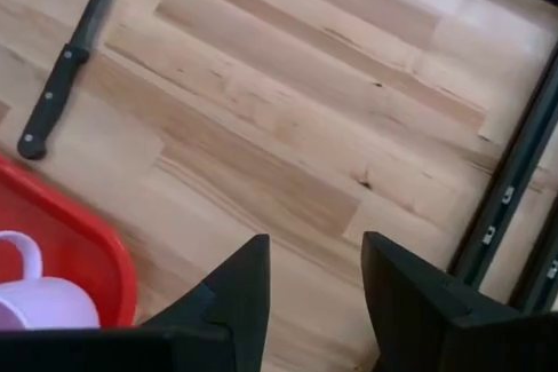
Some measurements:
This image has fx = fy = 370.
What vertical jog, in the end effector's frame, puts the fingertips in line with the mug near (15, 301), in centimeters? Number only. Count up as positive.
-8.4
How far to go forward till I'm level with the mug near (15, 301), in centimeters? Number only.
8.3
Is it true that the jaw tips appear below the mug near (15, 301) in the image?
no
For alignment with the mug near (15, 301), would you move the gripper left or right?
left
